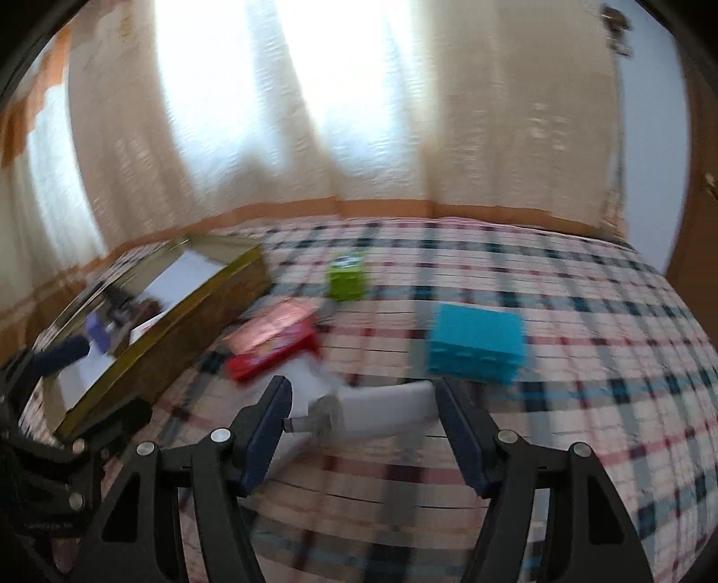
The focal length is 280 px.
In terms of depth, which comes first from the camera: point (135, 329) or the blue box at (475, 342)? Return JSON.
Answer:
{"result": "blue box at (475, 342)"}
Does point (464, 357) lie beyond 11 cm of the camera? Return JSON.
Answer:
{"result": true}
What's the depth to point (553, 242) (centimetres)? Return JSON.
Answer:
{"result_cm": 31.4}
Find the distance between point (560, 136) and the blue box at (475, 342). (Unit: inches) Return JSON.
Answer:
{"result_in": 13.8}
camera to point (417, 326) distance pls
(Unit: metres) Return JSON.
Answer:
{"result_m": 0.218}
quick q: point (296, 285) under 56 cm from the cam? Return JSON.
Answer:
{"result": true}
